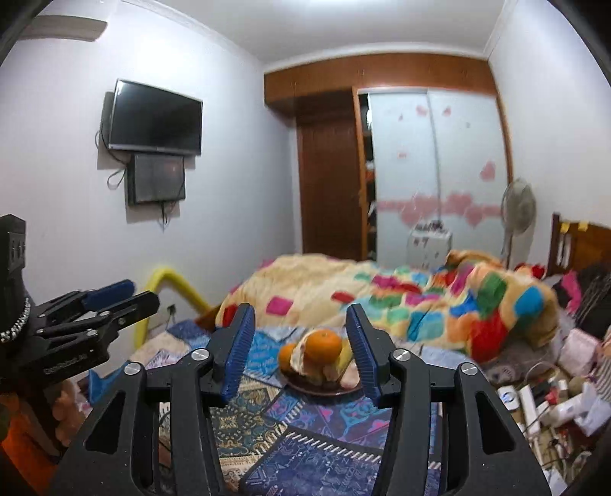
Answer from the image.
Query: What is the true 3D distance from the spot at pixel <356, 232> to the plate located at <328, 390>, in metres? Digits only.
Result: 2.53
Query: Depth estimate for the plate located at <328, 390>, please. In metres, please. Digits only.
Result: 0.36
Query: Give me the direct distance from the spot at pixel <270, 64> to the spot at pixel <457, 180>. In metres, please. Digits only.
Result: 2.38
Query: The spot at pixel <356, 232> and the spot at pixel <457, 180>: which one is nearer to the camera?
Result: spot at pixel <457, 180>
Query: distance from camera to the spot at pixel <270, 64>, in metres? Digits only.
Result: 2.10
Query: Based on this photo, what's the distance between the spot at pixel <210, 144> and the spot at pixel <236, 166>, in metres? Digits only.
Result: 0.37
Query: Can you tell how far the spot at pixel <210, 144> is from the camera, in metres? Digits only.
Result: 1.63
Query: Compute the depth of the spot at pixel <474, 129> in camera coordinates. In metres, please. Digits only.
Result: 1.51
